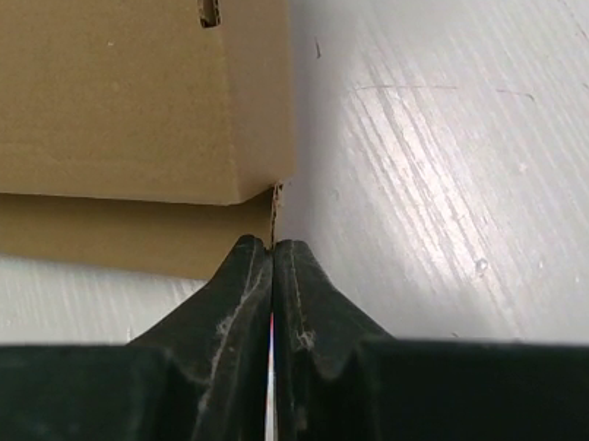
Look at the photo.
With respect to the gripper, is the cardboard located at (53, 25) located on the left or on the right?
left
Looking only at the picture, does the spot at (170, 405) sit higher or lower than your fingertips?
lower
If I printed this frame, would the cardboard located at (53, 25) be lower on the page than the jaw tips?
no
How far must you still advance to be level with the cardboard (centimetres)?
4.6
